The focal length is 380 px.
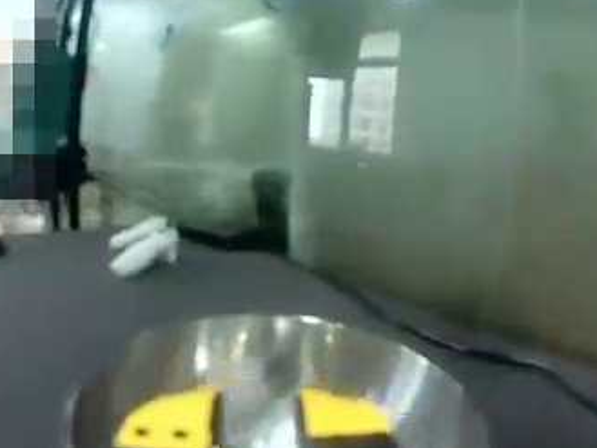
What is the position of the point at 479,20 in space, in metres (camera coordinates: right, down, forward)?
(0.256, -0.272, 0.426)

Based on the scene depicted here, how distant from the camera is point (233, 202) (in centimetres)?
88.4

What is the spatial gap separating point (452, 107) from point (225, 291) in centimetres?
40.8

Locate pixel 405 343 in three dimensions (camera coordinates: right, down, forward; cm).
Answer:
(12.7, 13.9, 41.8)

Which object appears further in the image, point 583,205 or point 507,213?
point 507,213

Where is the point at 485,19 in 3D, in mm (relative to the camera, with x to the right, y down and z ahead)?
(262, -273, 420)

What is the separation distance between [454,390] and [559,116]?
373 millimetres

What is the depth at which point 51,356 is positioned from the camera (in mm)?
297

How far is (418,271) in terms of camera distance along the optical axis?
1.840 ft

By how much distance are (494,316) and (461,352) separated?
11.2cm

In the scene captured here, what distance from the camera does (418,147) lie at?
0.536 m

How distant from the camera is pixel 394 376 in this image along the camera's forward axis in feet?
0.727

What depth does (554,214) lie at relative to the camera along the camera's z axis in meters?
0.400

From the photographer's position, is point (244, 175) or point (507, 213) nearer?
point (507, 213)

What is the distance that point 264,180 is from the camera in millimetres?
801

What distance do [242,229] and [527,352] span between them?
1.914 ft

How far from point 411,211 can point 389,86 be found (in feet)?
0.639

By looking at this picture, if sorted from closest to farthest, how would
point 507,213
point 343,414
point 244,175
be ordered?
1. point 343,414
2. point 507,213
3. point 244,175

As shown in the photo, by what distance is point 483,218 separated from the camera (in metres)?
0.475

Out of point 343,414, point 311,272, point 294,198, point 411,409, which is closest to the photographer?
point 343,414

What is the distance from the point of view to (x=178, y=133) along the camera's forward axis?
1042 mm

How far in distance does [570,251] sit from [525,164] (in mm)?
125

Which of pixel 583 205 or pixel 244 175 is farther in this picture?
pixel 244 175
